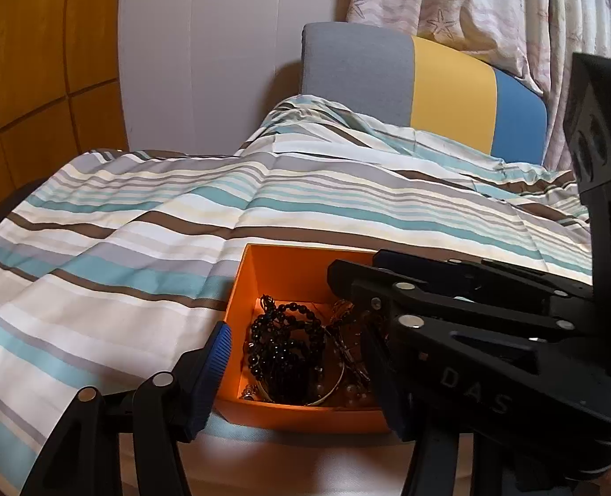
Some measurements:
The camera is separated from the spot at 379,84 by 76.4 centimetres.
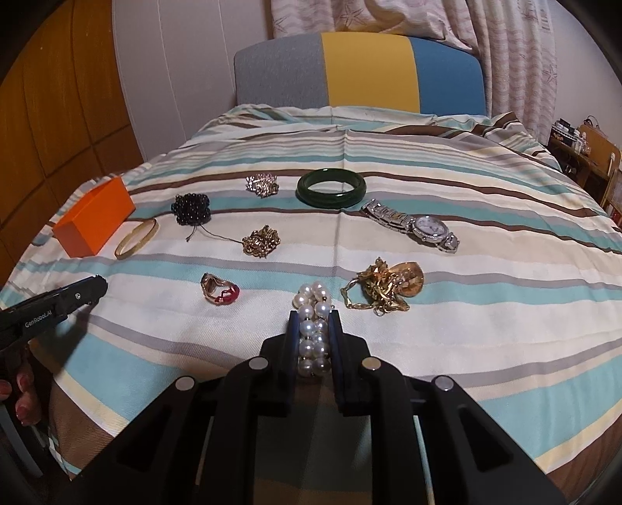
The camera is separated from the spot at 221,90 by 101.1 centimetres.
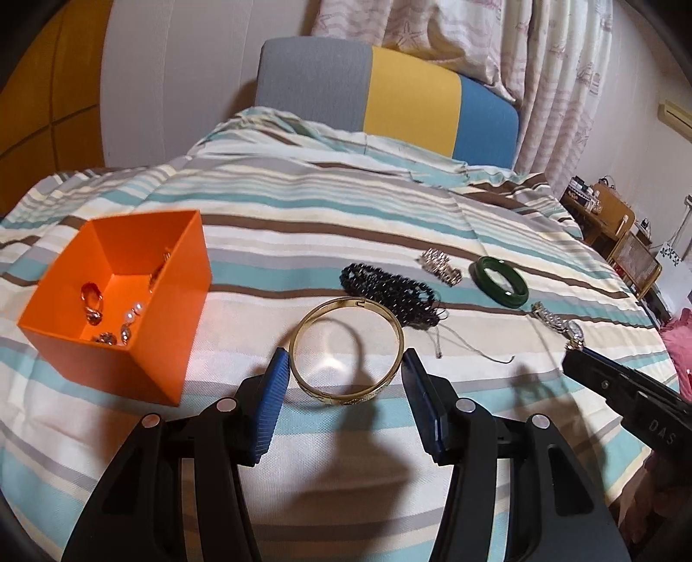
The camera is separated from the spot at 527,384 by 16.0 centimetres.
